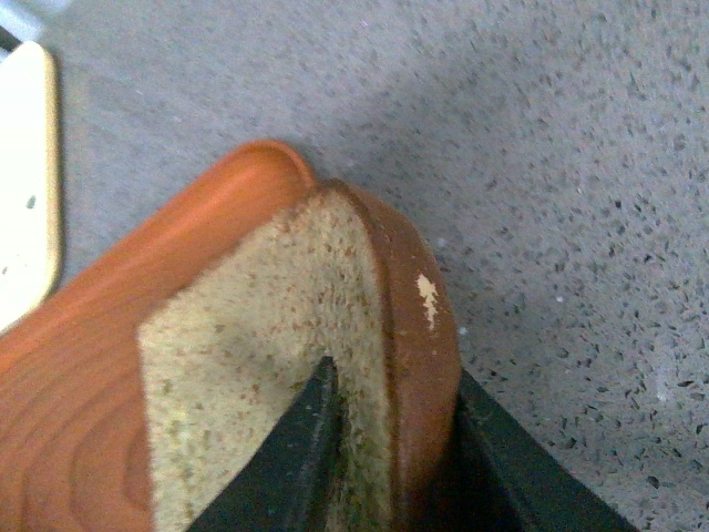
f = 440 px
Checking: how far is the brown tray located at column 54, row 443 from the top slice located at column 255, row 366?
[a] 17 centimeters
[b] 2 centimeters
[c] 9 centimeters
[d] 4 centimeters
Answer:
a
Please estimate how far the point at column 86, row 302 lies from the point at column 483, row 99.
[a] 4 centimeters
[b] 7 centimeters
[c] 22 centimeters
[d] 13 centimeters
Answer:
c
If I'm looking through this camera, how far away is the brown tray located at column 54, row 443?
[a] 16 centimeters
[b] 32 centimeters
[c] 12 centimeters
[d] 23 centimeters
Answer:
d
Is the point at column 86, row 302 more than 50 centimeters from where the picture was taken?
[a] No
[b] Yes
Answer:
a
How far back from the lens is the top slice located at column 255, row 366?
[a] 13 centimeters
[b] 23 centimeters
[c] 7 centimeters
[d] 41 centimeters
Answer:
a
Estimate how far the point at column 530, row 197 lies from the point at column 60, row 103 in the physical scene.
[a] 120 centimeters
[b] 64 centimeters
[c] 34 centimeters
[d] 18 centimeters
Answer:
c
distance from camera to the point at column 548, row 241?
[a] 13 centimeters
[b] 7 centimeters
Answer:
a
